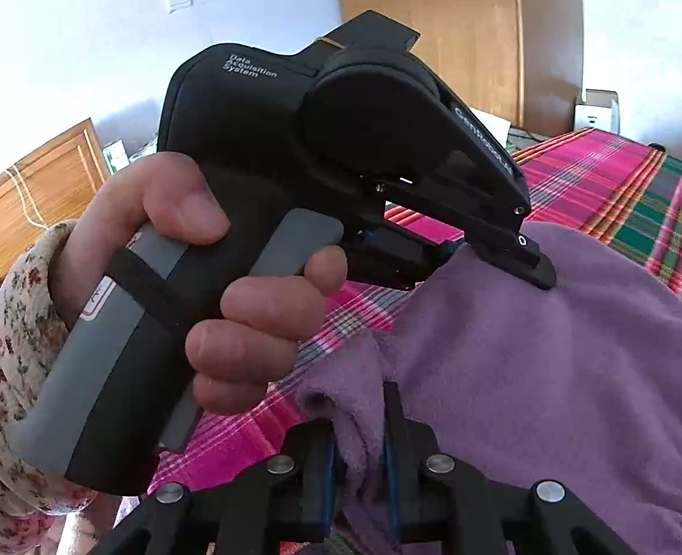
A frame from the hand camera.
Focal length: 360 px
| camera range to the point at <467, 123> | 9.4 cm |
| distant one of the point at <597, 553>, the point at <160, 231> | the point at <160, 231> |
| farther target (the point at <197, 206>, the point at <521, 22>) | the point at <521, 22> |
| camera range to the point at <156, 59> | 97.9 cm |
